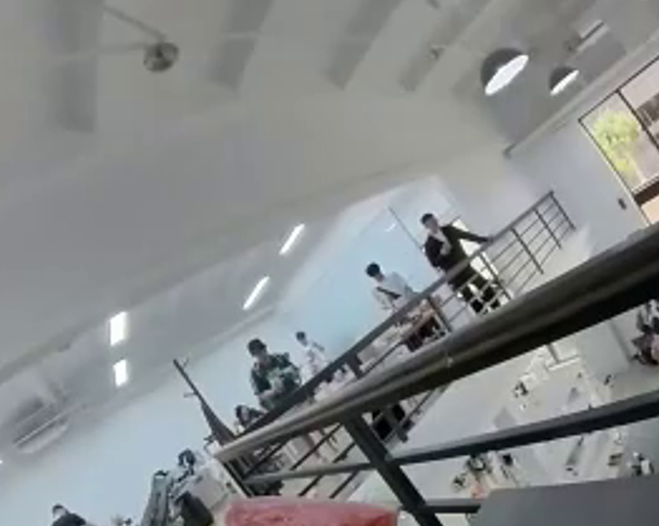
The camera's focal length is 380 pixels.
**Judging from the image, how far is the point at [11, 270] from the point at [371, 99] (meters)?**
4.01 meters

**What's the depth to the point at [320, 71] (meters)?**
3.83 meters

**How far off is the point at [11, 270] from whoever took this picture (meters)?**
1.95 meters

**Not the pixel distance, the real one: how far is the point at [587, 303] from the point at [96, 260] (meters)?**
2.57 meters

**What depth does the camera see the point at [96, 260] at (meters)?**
2.26 meters

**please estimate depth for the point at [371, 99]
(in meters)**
4.57 meters

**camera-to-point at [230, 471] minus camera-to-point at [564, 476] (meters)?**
-1.13 meters

